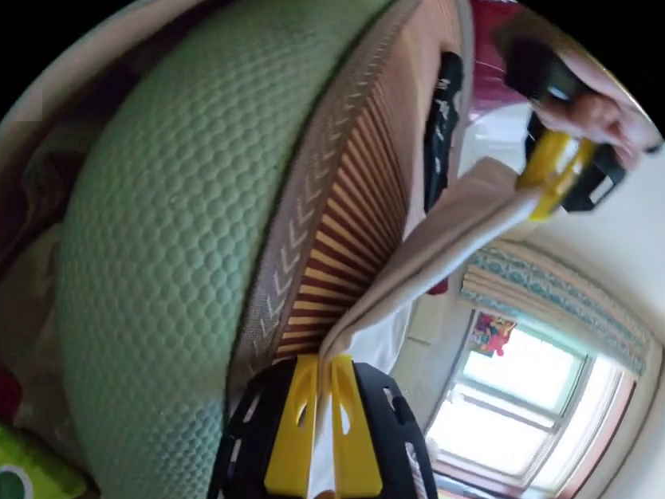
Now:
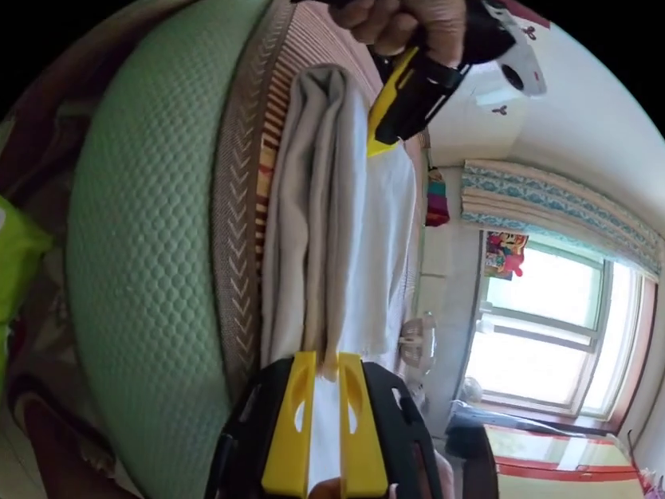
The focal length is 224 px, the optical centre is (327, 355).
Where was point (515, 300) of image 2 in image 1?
[490, 377]
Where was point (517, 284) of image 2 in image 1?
[496, 363]
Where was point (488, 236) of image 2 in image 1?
[479, 315]
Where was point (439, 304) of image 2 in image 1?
[417, 367]
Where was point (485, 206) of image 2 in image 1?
[485, 287]
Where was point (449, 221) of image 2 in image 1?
[446, 294]
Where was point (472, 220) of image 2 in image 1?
[469, 297]
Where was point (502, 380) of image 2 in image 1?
[461, 447]
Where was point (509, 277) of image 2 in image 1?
[490, 354]
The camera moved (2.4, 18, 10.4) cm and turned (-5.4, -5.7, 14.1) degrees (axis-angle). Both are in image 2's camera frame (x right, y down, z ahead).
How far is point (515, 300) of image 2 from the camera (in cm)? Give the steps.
Same point in image 1: (490, 377)
Lens distortion: too large to triangulate
Estimated depth: about 212.3 cm
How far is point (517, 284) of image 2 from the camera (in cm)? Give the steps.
Same point in image 1: (496, 363)
Lens distortion: too large to triangulate
Estimated depth: about 204.2 cm
